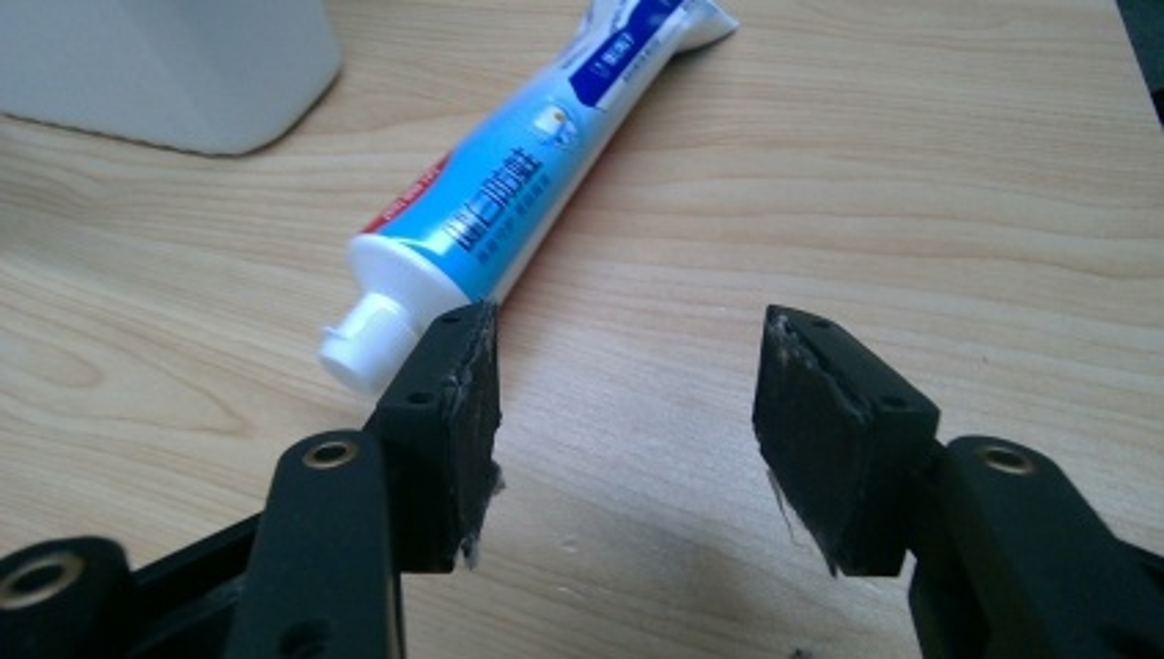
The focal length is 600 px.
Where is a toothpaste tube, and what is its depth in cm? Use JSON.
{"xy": [443, 251], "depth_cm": 13.2}
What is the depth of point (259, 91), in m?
0.20
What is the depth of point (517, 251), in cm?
14.6
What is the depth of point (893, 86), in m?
0.21
